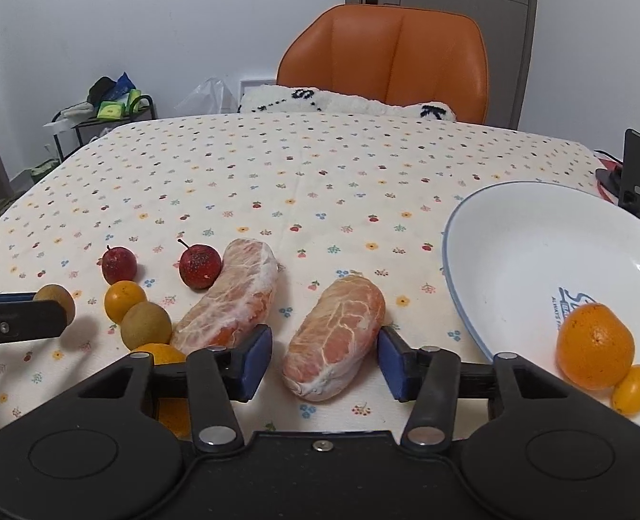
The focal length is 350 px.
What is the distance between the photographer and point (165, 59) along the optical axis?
1.442 metres

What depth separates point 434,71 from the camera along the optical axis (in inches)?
23.96

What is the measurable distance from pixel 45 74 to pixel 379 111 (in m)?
2.126

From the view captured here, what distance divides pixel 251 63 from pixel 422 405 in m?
1.718

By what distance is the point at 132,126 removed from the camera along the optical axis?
0.441 m

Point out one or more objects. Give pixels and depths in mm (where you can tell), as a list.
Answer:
- fluffy white cushion (346, 103): 651 mm
- orange chair (384, 58): 673 mm
- peeled pomelo segment (334, 339): 127 mm
- larger pomelo segment (236, 296): 167 mm
- white plate (527, 229): 208 mm
- small yellow citrus (633, 389)

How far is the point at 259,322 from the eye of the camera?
0.162 meters

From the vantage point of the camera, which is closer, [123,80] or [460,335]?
[460,335]

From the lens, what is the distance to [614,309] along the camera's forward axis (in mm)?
166

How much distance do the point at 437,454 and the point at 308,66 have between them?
798 mm

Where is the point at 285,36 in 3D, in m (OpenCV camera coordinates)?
(-0.160, -1.003, 1.368)

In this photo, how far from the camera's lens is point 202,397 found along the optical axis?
7.0 cm

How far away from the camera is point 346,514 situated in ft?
0.134

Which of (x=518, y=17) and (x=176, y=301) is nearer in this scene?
(x=176, y=301)

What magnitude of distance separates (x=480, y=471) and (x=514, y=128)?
1849 mm

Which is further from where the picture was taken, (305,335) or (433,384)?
(305,335)

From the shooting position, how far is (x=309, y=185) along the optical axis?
0.285 metres

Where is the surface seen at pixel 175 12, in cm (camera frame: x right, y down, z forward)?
(-69.3, -116.6, 128.4)
